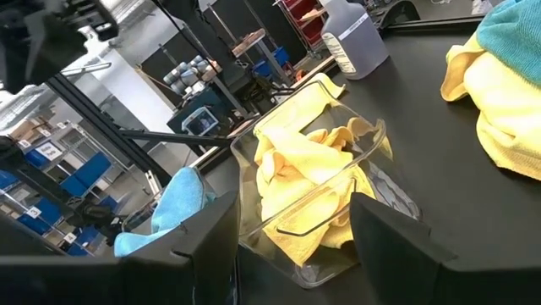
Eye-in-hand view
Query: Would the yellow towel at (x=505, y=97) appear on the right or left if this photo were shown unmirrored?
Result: Right
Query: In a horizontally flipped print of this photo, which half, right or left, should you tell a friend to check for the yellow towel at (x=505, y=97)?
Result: Left
